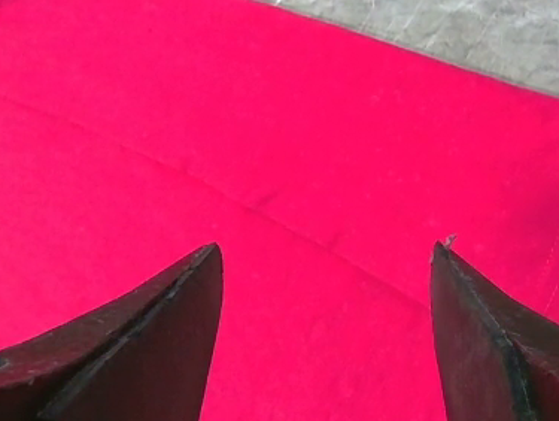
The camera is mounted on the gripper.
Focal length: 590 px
Estimate the camera's range to the spot at pixel (57, 375).
[A] 12.6 centimeters
[B] 7.4 centimeters
[B]

Estimate the camera's range to the spot at pixel (468, 332).
[A] 9.7 centimeters
[B] 3.5 centimeters
[C] 5.9 centimeters
[D] 16.1 centimeters
[A]

Estimate the camera's range to the spot at pixel (82, 163).
[A] 34.6 centimeters
[B] 24.7 centimeters
[C] 48.6 centimeters
[A]

Estimate the camera's range to the spot at pixel (398, 354).
[A] 12.7 centimeters
[B] 6.4 centimeters
[C] 3.3 centimeters
[D] 24.8 centimeters
[D]

Estimate the camera's range to the spot at pixel (295, 191).
[A] 13.0 centimeters
[B] 6.2 centimeters
[C] 27.6 centimeters
[D] 2.9 centimeters
[C]

Estimate the camera's range to the spot at pixel (473, 73).
[A] 23.4 centimeters
[B] 42.0 centimeters
[A]

